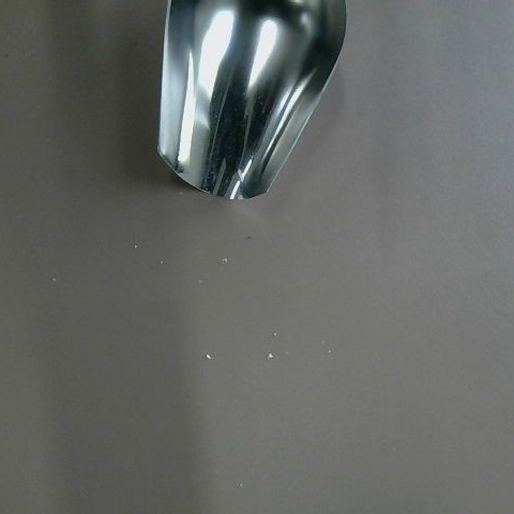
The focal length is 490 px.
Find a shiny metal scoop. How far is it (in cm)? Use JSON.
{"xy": [250, 63], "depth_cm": 28.2}
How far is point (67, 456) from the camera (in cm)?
31.5
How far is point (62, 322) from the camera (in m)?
0.309
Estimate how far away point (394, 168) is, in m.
0.314
